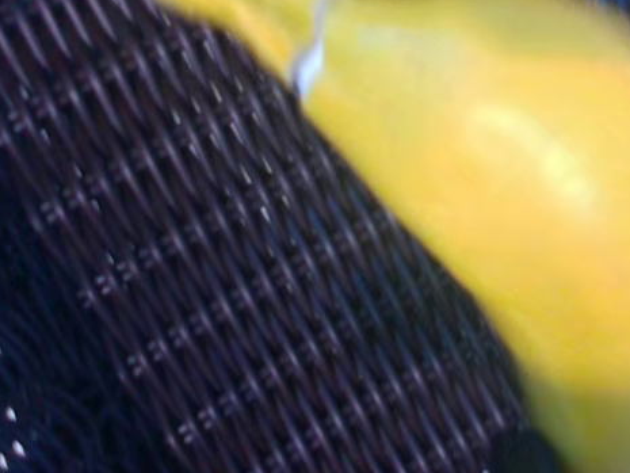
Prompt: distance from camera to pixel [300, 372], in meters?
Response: around 0.220 meters

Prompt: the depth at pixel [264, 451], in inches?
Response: around 8.5 inches

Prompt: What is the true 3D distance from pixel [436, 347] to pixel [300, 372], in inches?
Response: around 1.8 inches

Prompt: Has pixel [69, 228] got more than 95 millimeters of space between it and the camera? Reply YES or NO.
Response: YES

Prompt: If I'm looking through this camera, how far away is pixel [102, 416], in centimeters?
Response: around 21.0 centimeters

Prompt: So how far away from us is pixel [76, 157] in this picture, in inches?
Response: around 8.3 inches

